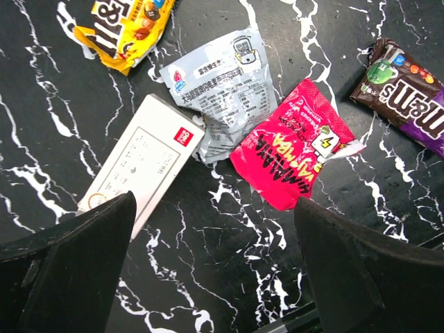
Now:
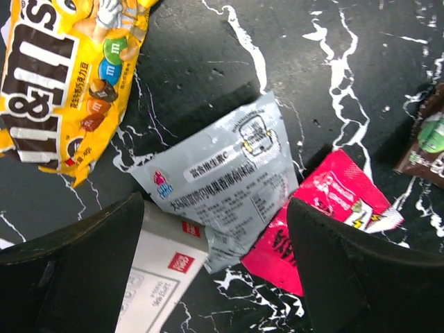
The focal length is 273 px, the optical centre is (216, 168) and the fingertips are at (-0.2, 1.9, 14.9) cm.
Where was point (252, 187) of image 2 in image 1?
[239, 86]
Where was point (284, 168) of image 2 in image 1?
[264, 81]
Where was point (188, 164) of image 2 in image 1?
[197, 65]
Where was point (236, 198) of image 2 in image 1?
[227, 91]
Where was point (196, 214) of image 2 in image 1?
[199, 104]
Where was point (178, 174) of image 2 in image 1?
[190, 72]
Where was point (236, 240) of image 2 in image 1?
[226, 131]
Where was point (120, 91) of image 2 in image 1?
[162, 14]
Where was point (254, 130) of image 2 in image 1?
[243, 47]
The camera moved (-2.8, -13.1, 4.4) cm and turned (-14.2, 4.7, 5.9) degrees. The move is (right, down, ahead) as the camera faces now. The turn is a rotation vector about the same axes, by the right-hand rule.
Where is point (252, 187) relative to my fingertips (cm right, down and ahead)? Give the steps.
Match in image 1: (239, 86)
Lens distortion: small
With the camera's turn undone = (239, 86) rotated by (14.2, -4.7, -5.9) degrees = (205, 4)
Disparity in y = 4 - 187 = -183 px
Pixels from centre = 4 - 168 = -164 px
Depth = (focal length · move down - pixels from centre · move ahead) / disparity = (273 · (-13.1) - (-164) · 4.4) / (-183) = (-3576.3 - (-721.6)) / (-183) = -2854.7 / (-183) = 15.6 cm
Right of the camera = (x - centre x) · depth / focal length = (252 - 216) · 15.6 / 273 = 2.1 cm
Down from the camera = (y - centre y) · depth / focal length = (187 - 168) · 15.6 / 273 = 1.1 cm
From the fingertips = (right, down, depth) - fingertips = (2.1, 1.1, 15.6) - (-0.2, 1.9, 14.9) = (2.3, -0.8, 0.7) cm
Between the fingers? maybe
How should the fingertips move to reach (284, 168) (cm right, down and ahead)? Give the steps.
Match in image 1: (264, 81)
Lens distortion: small
With the camera's turn undone = (264, 81) rotated by (14.2, -4.7, -5.9) degrees = (232, -4)
Disparity in y = -4 - 168 = -172 px
Pixels from centre = -4 - 168 = -172 px
Depth = (focal length · move down - pixels from centre · move ahead) / disparity = (273 · (-13.1) - (-172) · 4.4) / (-172) = (-3576.3 - (-756.8)) / (-172) = -2819.5 / (-172) = 16.4 cm
Right of the camera = (x - centre x) · depth / focal length = (284 - 216) · 16.4 / 273 = 4.1 cm
Down from the camera = (y - centre y) · depth / focal length = (168 - 168) · 16.4 / 273 = 0.0 cm
From the fingertips = (right, down, depth) - fingertips = (4.1, 0.0, 16.4) - (-0.2, 1.9, 14.9) = (4.3, -1.9, 1.5) cm
Between the fingers? no
